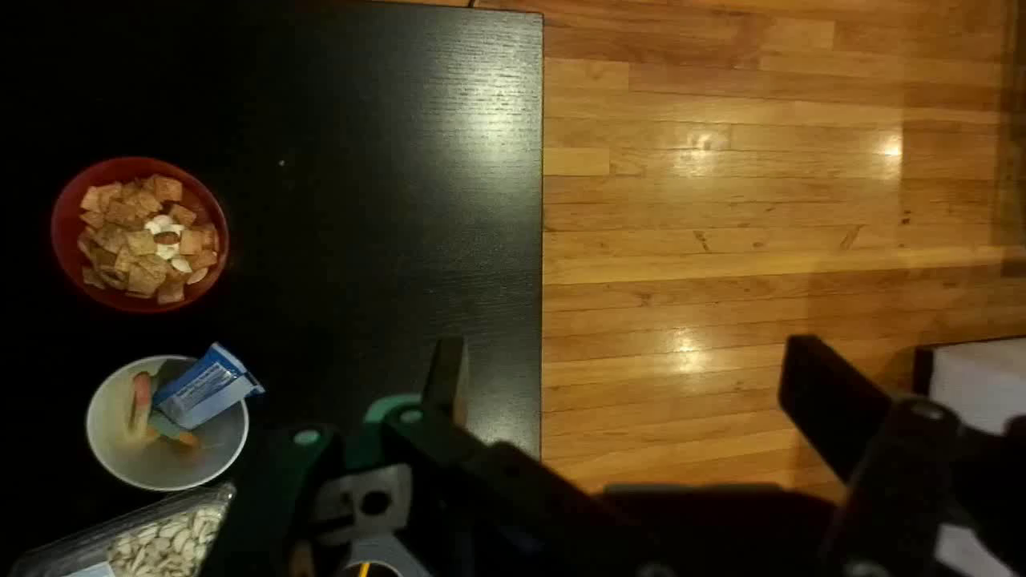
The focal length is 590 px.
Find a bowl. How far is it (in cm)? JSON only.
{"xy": [123, 169], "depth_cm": 45.3}
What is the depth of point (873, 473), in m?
0.091
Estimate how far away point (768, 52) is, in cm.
139.8
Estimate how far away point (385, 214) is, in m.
0.544
